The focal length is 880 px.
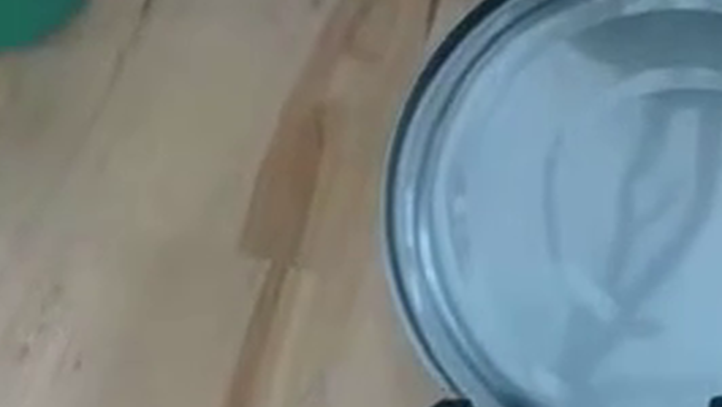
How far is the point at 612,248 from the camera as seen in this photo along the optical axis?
114mm

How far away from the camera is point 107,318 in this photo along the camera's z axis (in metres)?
0.16

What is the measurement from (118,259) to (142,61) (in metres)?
0.04

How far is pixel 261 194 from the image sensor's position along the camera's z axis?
0.16 metres

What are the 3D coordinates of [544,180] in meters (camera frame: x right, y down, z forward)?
(0.025, -0.003, 0.119)

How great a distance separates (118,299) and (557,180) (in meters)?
0.08

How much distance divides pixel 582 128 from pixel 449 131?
0.74 inches

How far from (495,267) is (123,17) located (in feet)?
0.34

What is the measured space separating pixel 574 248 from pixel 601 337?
1.3cm

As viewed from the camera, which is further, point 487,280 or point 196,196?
point 196,196

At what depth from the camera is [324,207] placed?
161mm

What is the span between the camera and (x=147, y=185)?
0.17 m

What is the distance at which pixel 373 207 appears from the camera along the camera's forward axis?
159 millimetres

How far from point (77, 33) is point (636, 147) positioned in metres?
0.12

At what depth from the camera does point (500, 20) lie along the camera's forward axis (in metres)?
0.13

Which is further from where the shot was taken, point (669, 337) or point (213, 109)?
point (213, 109)

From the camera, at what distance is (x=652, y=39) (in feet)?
0.41

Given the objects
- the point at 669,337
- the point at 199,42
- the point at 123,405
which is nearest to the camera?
the point at 669,337

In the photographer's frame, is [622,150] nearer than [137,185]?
Yes

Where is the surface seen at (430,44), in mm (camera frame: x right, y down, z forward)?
(14, -30, 170)

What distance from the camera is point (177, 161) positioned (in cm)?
17.0

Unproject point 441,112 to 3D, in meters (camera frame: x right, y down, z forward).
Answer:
(0.012, -0.013, 0.126)

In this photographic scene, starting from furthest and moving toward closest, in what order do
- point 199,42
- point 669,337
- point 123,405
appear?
1. point 199,42
2. point 123,405
3. point 669,337
